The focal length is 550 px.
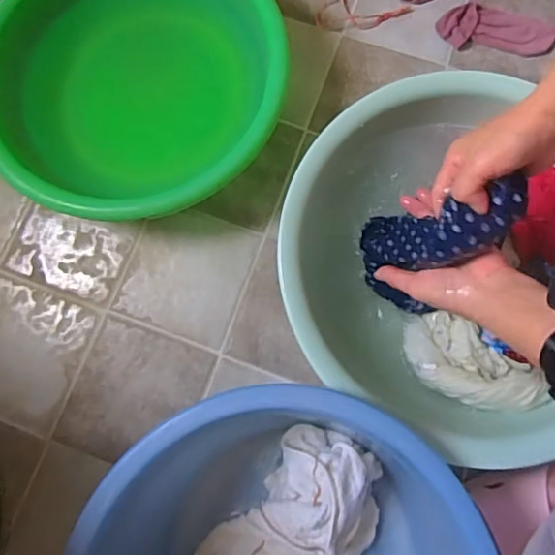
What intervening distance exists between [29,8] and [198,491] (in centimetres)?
58.8

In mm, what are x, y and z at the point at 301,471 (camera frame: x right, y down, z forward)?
(28, 190, 617)

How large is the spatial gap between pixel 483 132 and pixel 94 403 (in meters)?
0.535

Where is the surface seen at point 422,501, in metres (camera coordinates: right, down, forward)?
(0.162, 0.234, 0.653)

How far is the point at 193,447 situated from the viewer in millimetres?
613

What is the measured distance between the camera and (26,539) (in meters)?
0.696

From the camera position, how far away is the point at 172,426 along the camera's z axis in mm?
524

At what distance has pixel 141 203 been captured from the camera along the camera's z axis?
594 millimetres

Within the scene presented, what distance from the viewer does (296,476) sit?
0.619 metres

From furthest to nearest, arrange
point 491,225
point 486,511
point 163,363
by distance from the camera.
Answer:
point 163,363 > point 486,511 > point 491,225

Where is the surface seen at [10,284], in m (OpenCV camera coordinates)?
(-0.330, -0.001, 0.726)

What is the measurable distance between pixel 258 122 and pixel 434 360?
31.9cm

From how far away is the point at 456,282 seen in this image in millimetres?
471

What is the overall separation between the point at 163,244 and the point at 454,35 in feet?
1.559

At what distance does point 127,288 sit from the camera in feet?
2.339

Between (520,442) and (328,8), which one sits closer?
(520,442)

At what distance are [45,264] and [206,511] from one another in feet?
1.148

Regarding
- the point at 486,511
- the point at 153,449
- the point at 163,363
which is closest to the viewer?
the point at 153,449

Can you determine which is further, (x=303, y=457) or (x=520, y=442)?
(x=303, y=457)

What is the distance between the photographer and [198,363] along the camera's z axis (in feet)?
2.284

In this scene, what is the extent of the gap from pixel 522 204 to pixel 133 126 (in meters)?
0.499

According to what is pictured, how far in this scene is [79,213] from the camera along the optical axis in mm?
604

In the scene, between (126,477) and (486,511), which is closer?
(126,477)
